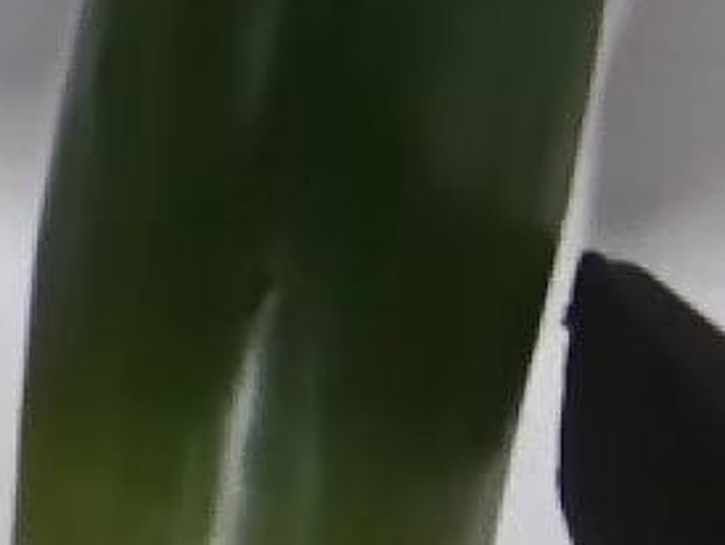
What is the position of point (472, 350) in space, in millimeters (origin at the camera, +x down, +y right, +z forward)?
(7, 10, 120)

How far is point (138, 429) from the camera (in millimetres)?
113

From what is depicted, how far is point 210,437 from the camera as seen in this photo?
0.365ft

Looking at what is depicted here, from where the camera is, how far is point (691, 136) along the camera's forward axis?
0.480ft

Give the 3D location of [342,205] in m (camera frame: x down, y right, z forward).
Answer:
(-0.006, -0.002, 0.110)

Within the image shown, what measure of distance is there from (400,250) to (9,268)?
7.2 centimetres

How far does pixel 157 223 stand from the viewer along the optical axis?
0.11m

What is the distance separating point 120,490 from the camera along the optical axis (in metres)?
0.11

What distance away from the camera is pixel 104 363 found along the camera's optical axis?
0.12 meters

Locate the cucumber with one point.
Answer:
(329, 189)

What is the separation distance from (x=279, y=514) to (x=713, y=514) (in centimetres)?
3.5

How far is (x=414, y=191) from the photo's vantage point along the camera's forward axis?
0.369ft

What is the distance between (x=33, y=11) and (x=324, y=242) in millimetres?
59

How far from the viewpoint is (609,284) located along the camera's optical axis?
0.12m
